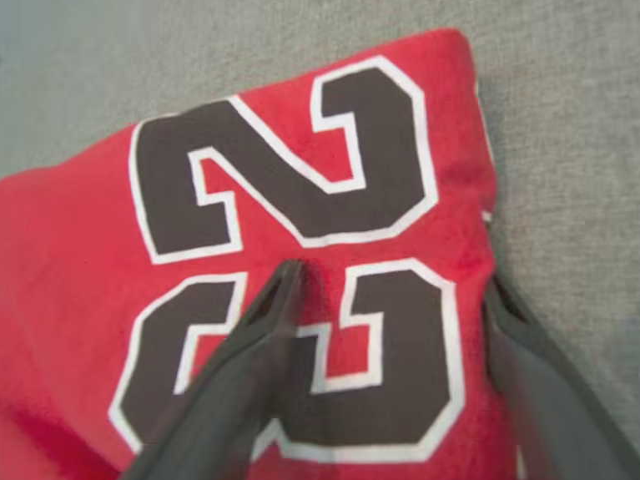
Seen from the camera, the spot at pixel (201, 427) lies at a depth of 3 in.
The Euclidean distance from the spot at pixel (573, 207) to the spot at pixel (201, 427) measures 3 in.
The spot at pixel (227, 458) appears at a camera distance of 3 in.
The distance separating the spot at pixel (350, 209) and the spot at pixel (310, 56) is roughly 3 in.
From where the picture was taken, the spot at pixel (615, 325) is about 3 in away.
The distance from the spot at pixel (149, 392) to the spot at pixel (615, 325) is 4 in.
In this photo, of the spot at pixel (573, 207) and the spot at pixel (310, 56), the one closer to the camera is the spot at pixel (573, 207).
